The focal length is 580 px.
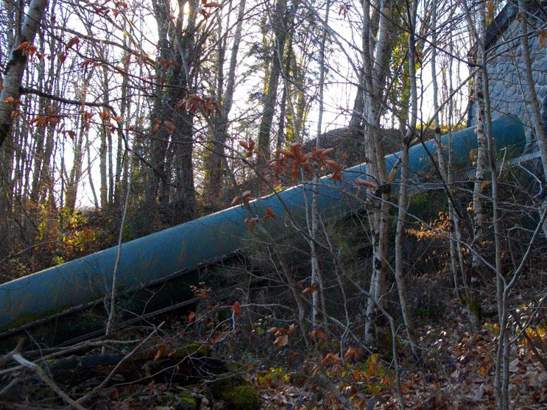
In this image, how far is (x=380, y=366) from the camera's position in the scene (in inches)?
238

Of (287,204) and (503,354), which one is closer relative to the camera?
(503,354)

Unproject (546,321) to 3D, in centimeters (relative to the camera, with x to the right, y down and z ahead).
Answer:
(295, 126, 617)

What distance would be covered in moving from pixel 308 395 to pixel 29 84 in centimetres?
1192

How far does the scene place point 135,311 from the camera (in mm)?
8831

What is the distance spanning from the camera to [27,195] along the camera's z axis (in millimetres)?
15125

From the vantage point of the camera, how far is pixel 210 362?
20.4ft

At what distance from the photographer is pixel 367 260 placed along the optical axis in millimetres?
8717

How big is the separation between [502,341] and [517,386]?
112cm

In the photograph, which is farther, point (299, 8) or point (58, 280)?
point (58, 280)

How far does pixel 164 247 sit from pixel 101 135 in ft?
6.50

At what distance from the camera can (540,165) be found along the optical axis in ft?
26.5

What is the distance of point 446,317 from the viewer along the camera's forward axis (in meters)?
8.14

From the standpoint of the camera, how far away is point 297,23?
6.97 m

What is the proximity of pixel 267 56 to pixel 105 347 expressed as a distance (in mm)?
6696

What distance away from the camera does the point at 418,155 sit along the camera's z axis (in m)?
8.93

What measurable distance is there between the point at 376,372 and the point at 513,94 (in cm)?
596

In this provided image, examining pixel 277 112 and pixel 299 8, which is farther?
pixel 277 112

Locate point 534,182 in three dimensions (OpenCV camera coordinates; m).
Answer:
(3.37, -0.29, 7.29)

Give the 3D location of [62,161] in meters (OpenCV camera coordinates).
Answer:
(-6.06, -1.27, 17.21)

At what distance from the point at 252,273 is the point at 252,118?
2.47m

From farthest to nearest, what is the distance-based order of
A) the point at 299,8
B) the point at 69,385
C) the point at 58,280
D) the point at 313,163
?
the point at 58,280 > the point at 299,8 > the point at 69,385 > the point at 313,163

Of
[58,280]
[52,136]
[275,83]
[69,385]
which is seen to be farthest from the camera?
[52,136]
